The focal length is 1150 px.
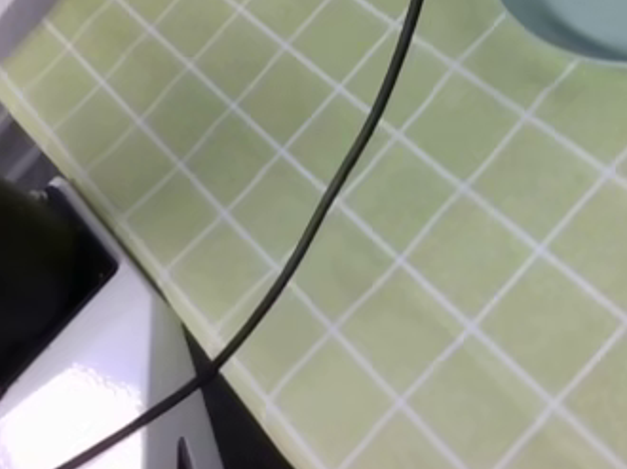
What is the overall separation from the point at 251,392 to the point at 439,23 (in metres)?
0.179

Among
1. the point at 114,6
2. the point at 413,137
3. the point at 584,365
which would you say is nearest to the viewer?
the point at 584,365

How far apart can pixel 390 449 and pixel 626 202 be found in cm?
12.7

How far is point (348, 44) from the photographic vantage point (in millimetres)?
528

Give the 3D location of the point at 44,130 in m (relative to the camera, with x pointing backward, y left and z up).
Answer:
(-0.621, 0.143, 0.056)

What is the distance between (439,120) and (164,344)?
15.6cm

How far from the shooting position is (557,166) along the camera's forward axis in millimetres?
445

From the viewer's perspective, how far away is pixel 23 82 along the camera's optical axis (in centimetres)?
64.9

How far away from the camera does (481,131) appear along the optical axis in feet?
1.541

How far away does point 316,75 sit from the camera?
0.532 m

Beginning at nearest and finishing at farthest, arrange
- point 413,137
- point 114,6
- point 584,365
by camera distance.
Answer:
1. point 584,365
2. point 413,137
3. point 114,6

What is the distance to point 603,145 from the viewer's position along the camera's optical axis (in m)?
0.437

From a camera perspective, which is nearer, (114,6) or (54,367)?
(54,367)

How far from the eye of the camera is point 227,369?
495mm

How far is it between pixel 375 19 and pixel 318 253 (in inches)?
4.53

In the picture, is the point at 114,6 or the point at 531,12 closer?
the point at 531,12

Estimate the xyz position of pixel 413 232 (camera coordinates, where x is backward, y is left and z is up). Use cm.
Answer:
(-47.0, -4.1, 0.1)

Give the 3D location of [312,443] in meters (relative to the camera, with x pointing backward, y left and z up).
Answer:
(-0.459, 0.000, -0.082)

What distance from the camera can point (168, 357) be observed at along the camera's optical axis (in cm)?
51.4

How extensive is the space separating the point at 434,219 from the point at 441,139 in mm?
36

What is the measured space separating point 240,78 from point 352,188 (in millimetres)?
99

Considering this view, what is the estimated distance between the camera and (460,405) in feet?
1.408

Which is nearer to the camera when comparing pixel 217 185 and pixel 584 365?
pixel 584 365
